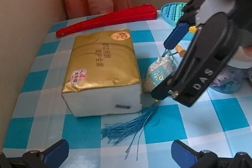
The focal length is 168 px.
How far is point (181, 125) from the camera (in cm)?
21.4
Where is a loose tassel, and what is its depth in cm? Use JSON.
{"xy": [124, 128], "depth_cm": 21.9}
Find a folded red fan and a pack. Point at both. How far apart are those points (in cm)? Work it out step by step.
Folded red fan: at (108, 19), depth: about 39.9 cm
Pack: at (102, 70), depth: about 20.2 cm
Difference in the image plane: about 17.7 cm
Depth difference = 39.9 - 20.2 = 19.7 cm
Total distance = sqrt(difference in the image plane^2 + depth difference^2) = sqrt(17.7^2 + 19.7^2) = 26.5 cm
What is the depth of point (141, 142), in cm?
20.5
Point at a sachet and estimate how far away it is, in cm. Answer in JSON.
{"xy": [159, 73], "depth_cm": 24.8}
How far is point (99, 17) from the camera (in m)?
0.406
